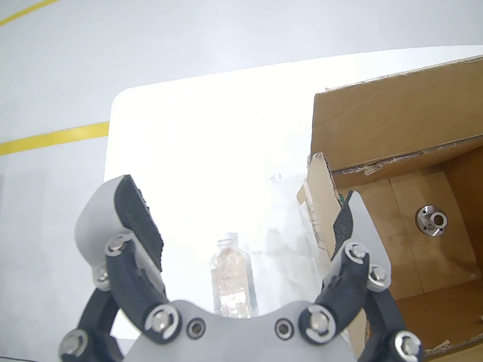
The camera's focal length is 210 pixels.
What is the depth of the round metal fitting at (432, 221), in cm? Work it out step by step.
Real size ≈ 5.1 cm
Opposite edges: (417, 213), (444, 227)
Size in pixels = √((444 - 417)² + (227 - 213)²) = 30 px
Distance = focal length · real size / size in pixels = 210 · 5.1 / 30 = 35.7 cm
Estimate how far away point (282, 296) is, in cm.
38.7
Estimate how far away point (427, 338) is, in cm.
23.1
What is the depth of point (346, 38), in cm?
116.3
